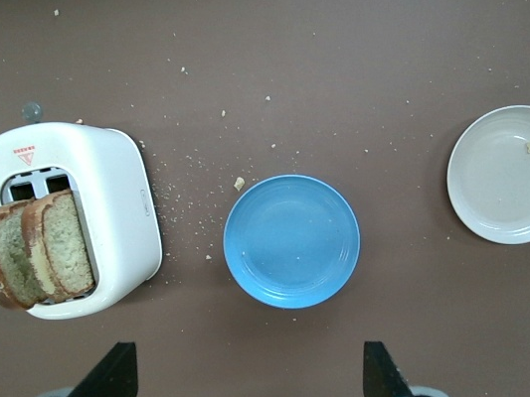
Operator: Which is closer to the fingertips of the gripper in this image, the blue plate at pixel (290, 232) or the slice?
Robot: slice
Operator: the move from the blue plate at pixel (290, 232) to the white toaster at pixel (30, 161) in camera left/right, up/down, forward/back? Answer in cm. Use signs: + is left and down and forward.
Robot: (28.9, -8.9, -16.4)
